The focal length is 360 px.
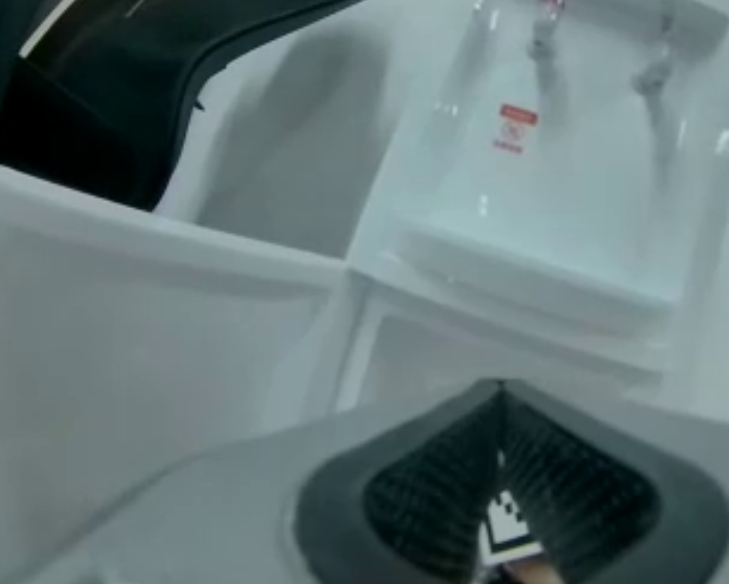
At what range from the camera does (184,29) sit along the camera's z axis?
45.6 cm

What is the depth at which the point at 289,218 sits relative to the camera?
86.9 centimetres

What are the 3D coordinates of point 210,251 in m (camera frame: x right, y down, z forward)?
(-0.095, -0.022, 0.226)

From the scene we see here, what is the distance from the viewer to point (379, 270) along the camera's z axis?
282mm

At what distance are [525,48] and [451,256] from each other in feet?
0.658

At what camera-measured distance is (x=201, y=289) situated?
0.253 meters

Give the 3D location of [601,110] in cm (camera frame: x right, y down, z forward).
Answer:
(19.3, -14.8, 22.7)

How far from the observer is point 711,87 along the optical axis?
0.173 m

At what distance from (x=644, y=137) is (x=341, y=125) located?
0.711m

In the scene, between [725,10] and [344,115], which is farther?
[344,115]

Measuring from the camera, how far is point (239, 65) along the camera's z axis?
0.935 meters

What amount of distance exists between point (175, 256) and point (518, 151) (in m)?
0.257

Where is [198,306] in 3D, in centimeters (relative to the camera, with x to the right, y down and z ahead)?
(-11.6, 1.3, 26.1)

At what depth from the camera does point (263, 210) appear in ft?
2.950

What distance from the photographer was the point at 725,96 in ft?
0.543

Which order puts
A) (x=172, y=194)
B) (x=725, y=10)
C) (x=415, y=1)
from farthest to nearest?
1. (x=172, y=194)
2. (x=415, y=1)
3. (x=725, y=10)

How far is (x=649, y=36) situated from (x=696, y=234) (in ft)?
0.616

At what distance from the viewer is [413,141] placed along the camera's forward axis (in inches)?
10.46

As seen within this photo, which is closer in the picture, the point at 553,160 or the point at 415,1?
the point at 553,160

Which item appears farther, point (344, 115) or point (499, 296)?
point (344, 115)

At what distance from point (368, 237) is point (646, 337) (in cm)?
22.5

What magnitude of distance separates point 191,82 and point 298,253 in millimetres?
290

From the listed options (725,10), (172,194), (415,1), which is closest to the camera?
(725,10)
